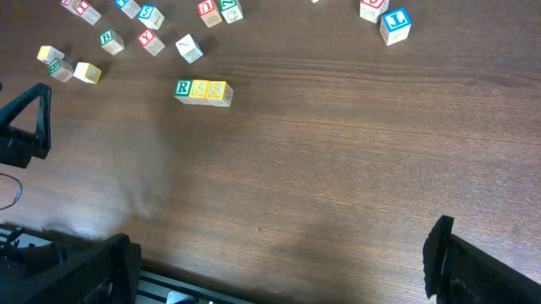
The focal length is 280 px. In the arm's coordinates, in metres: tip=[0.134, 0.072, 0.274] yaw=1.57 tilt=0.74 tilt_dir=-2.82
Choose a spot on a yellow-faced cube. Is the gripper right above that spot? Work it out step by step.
Yellow-faced cube: pixel (221, 91)
Going straight down, the gripper lands at: (329, 232)
Gap right in the picture ~ -0.152 m
Gap up in the picture ~ 0.210 m
Picture right, in the arm's axes = (cos(yaw), sin(yaw)) = (cos(1.57), sin(1.57)) = (0.001, 1.000)
Picture up, in the arm's axes = (-sin(yaw), cos(yaw)) = (-1.000, 0.001)
Move = gap right * picture right + gap up * picture up = -0.152 * (0.001, 1.000) + 0.210 * (-1.000, 0.001) = (-0.210, -0.152) m
Goal = tip + move = (0.134, 0.072) + (-0.210, -0.152) = (-0.076, -0.080) m
Length of the move = sqrt((-0.210)**2 + (-0.152)**2) = 0.259 m
Lined up (within 0.02 m)? 0.259 >= 0.02, so no
